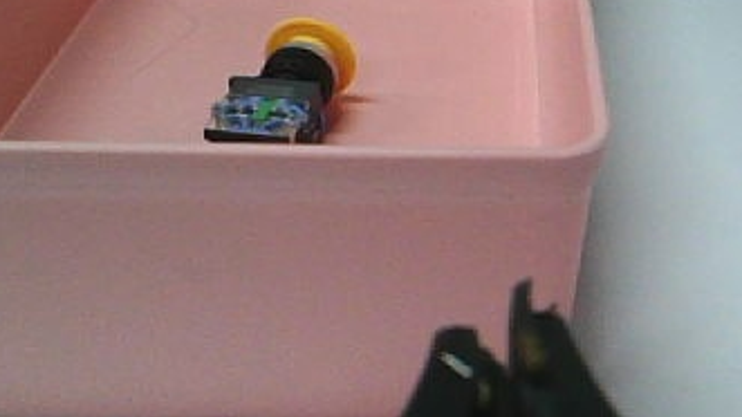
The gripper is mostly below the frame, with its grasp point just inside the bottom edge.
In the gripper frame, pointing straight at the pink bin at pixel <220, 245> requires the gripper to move down.
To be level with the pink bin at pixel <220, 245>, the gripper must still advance 6.0 inches.
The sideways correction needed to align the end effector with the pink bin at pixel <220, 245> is 2.8 inches left.
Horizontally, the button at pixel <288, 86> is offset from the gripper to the left.
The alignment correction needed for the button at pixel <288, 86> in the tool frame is 3.1 inches left and 2.7 inches down.
